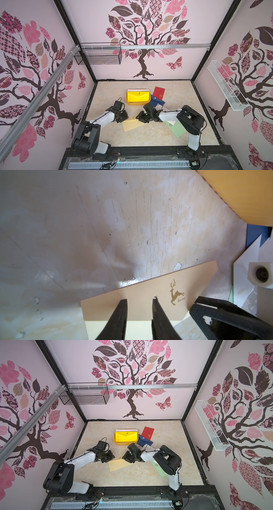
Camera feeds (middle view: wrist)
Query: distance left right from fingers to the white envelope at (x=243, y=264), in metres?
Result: 0.278 m to the right.
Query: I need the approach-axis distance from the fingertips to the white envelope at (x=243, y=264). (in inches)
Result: About 5.7 in.
